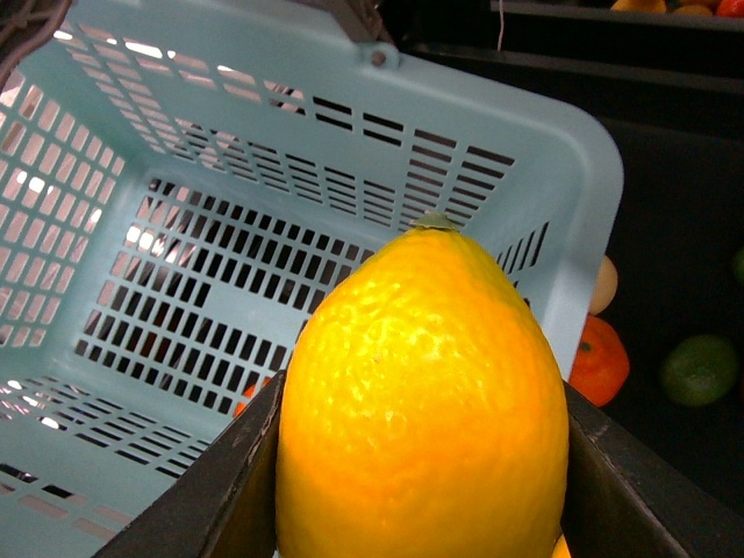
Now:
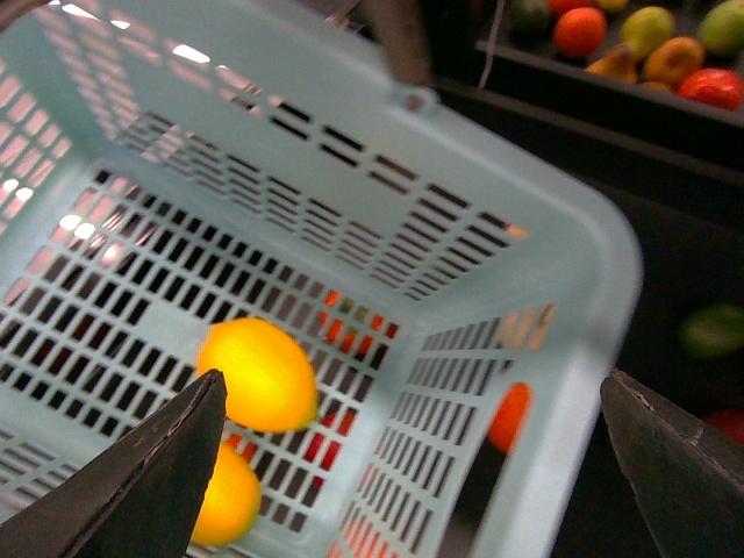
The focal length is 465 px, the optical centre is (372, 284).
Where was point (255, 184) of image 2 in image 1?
[277, 164]
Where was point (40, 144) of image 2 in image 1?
[100, 166]
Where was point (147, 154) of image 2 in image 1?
[185, 157]
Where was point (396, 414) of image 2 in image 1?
hidden
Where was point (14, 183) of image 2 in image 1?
[87, 202]
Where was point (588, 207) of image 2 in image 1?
[558, 123]
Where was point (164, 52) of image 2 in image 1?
[172, 65]
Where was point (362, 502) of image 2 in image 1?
hidden
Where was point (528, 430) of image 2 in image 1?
hidden
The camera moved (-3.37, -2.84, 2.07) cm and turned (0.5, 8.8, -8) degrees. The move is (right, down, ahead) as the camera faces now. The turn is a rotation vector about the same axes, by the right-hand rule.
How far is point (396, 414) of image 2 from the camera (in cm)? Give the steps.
Match in image 1: hidden, so can't triangulate
Depth by eye ~ 34.8 cm
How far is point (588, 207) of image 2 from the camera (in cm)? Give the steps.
Match in image 1: (558, 123)
Lens distortion: small
Corrected for the turn = (558, 123) rotated by (-0.5, -8.8, 8) degrees = (498, 157)
Shift in x = 498 - 588 = -90 px
Pixels from centre = 498 - 372 = 126 px
Depth = (focal length * move right - pixels from centre * move ahead) / shift = (465 * (-3.37) - 126 * 2.07) / (-90) = (-1567.05 - 260.82) / (-90) = -1827.87 / (-90) = 20.3 cm
